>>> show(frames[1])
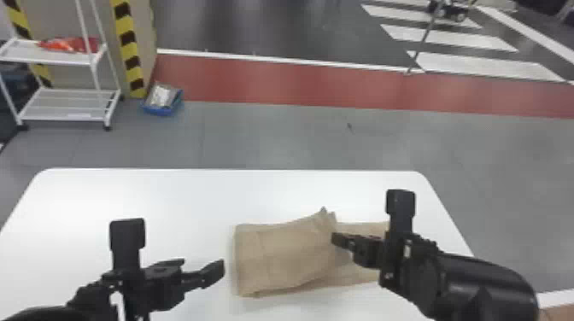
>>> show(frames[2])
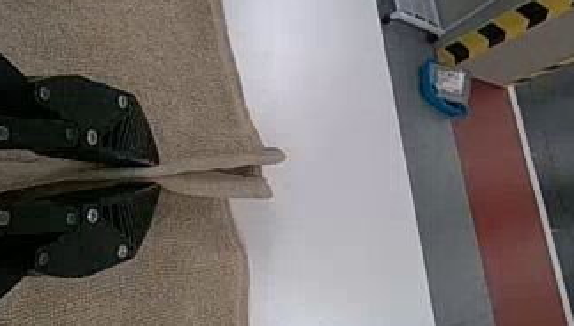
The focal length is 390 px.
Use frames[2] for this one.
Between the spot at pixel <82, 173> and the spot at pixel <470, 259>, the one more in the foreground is the spot at pixel <82, 173>.
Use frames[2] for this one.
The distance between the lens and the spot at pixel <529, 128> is 272.5 cm.
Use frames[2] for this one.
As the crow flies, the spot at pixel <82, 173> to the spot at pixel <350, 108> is 26.7 cm.
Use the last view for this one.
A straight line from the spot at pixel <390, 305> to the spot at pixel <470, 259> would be 175.6 cm long.
